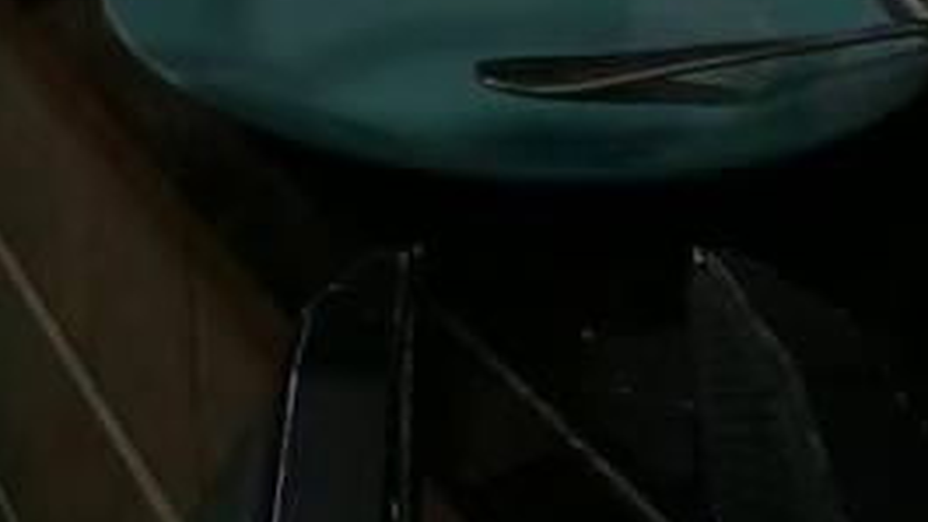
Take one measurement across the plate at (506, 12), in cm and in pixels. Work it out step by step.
Physical span: about 19.9 cm
Edge pixels: (110, 12), (884, 12)
Span in pixels = 884 - 110 = 774 px
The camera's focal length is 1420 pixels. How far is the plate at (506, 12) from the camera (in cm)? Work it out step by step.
Distance = focal length * physical span / span in pixels = 1420 * 19.9 / 774 = 36.5 cm
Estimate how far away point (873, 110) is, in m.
0.318
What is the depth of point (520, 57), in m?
0.360
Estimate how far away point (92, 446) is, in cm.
64.9
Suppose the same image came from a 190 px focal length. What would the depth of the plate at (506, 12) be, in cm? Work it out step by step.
Distance = focal length * physical span / span in pixels = 190 * 19.9 / 774 = 4.9 cm
